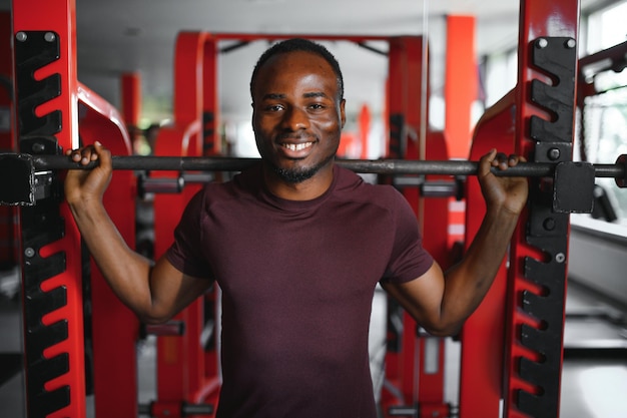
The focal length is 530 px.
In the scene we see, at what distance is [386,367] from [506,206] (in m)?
1.88

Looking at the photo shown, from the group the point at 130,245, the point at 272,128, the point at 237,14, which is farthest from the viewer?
the point at 237,14

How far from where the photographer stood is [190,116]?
8.59 ft

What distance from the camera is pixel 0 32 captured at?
6.55 meters

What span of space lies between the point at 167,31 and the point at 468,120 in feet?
15.5

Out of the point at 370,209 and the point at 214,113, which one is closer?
the point at 370,209

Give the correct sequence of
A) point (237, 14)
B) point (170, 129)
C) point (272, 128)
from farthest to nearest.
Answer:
point (237, 14) → point (170, 129) → point (272, 128)

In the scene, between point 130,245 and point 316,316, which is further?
point 130,245

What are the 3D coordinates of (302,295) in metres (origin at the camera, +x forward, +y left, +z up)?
(1.19, 0.02, -0.19)

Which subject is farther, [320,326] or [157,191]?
[157,191]

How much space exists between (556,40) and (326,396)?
981 millimetres

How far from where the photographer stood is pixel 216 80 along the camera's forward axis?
10.5 feet

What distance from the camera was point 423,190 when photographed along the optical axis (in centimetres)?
184

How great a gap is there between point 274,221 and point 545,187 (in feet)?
2.12

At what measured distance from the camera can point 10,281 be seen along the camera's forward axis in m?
5.33

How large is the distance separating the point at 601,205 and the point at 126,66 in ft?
34.6

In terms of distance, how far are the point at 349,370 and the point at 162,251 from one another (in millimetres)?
1314

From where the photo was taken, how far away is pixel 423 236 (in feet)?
7.25

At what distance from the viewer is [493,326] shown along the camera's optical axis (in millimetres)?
1671

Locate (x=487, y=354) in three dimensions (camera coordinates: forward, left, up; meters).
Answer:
(1.64, -0.54, -0.45)

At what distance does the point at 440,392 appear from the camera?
240 cm

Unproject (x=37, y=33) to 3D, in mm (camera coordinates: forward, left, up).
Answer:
(1229, 636, 404)

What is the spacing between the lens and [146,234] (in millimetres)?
6918
